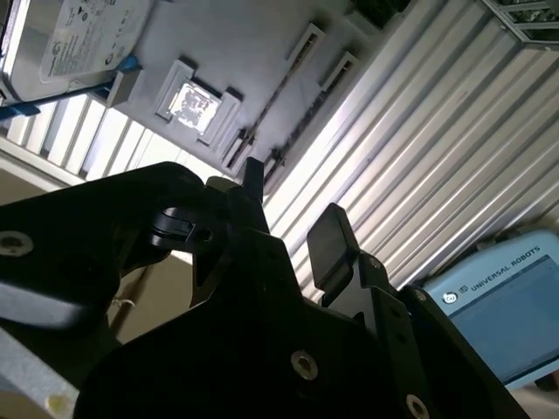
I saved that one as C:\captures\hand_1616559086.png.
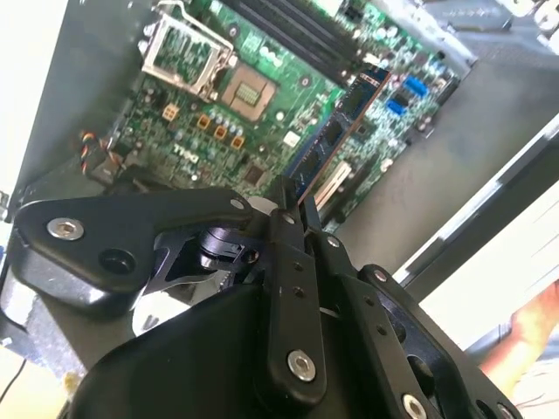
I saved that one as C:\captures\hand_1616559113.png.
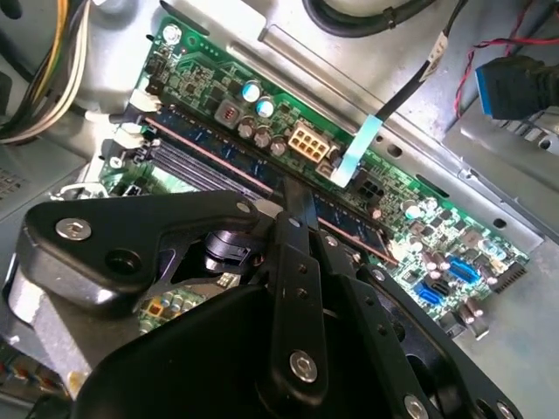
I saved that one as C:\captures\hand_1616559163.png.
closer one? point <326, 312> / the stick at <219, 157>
Point <326, 312>
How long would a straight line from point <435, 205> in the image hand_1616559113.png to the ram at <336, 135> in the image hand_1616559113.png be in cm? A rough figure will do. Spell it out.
Sixteen centimetres
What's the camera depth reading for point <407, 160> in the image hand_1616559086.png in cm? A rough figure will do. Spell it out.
Thirty-five centimetres
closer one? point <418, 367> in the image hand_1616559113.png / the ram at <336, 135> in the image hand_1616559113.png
Point <418, 367> in the image hand_1616559113.png
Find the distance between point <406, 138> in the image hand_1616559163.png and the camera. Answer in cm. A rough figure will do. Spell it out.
Nineteen centimetres
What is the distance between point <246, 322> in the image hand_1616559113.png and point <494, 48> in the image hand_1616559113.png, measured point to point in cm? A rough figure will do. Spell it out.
Twenty-eight centimetres
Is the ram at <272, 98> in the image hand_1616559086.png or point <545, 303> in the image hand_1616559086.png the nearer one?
The ram at <272, 98> in the image hand_1616559086.png
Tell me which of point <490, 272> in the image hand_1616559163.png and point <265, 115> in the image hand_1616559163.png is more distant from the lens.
Point <490, 272> in the image hand_1616559163.png
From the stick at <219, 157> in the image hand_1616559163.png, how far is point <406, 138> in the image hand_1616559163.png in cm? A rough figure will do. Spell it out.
Ten centimetres
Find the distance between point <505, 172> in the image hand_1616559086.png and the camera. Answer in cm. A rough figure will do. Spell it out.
Thirty-five centimetres
